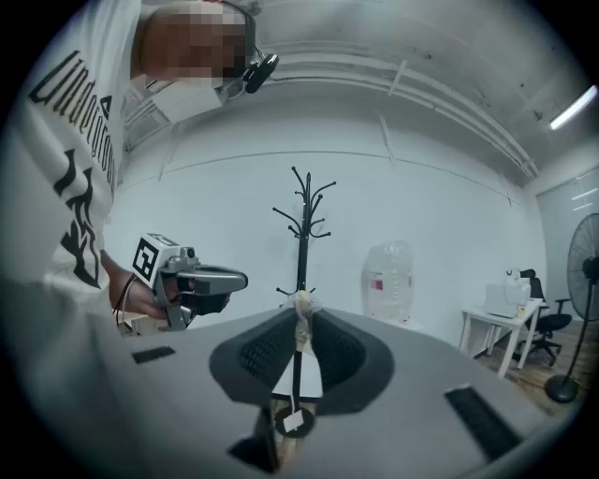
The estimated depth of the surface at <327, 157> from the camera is 113.0 cm.
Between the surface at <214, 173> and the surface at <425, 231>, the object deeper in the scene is the surface at <214, 173>.
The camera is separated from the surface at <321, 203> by 105.6 cm.
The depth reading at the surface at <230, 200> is 113.0 cm.
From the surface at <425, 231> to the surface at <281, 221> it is 117.6 cm.
